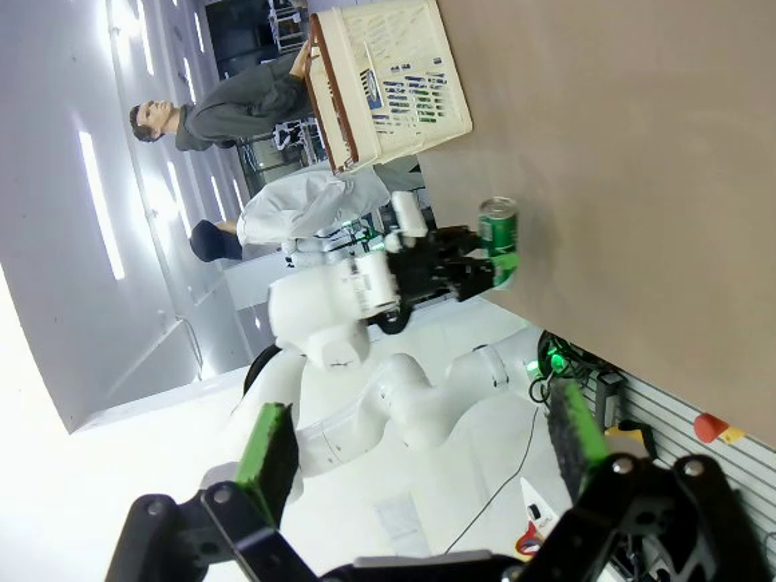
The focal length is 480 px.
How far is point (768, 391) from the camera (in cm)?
32.5
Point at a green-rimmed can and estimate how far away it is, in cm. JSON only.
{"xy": [498, 213], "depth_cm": 64.2}
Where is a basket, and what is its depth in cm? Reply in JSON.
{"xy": [381, 76], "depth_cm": 70.7}
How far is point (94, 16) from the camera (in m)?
3.058
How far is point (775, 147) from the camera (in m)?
0.264
